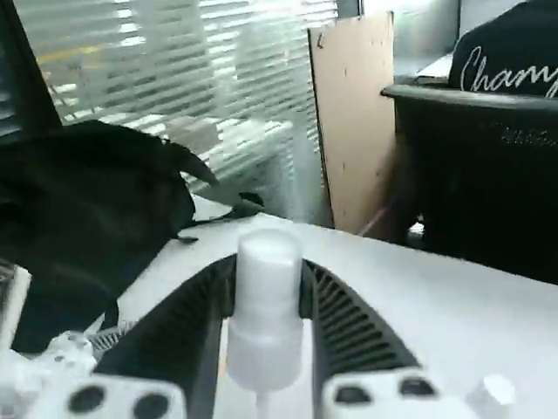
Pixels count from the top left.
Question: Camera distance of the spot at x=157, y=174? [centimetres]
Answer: The spot at x=157, y=174 sits about 62.6 cm away.

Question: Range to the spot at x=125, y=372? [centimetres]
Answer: The depth is 8.1 cm.

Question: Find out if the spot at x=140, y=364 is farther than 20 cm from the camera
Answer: No

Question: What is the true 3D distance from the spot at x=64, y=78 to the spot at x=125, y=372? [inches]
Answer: Somewhere around 27.1 in.

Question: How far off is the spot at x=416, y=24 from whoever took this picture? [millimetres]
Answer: Around 1440 mm.

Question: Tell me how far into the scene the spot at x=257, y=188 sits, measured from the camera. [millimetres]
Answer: About 968 mm.

